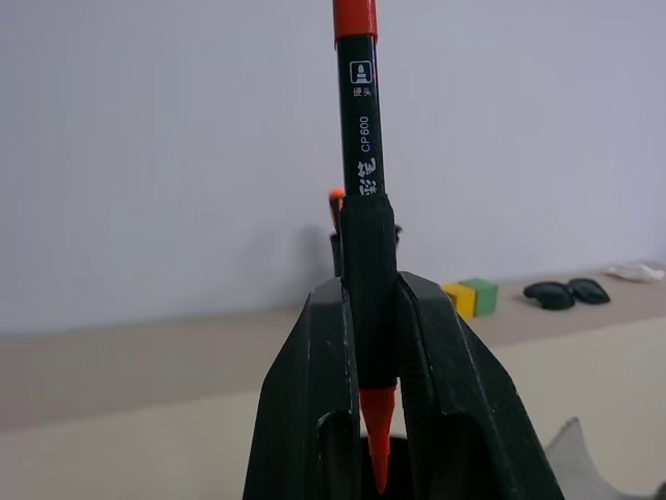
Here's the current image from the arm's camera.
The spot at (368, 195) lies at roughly 9.5cm from the camera.
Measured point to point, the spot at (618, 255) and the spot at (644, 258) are 7.7cm apart.
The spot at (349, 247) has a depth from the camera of 9.6cm.
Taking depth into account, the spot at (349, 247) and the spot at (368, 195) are 1.3cm apart.
